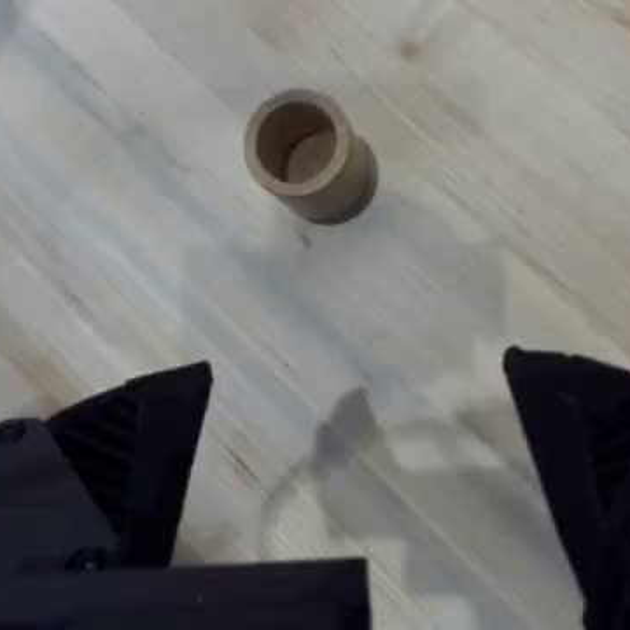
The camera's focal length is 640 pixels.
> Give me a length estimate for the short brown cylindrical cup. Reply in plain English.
Probably 7.9 centimetres.
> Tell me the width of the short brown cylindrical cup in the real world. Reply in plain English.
Something like 5.3 centimetres.
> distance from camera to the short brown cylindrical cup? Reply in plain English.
Somewhere near 36.6 centimetres.
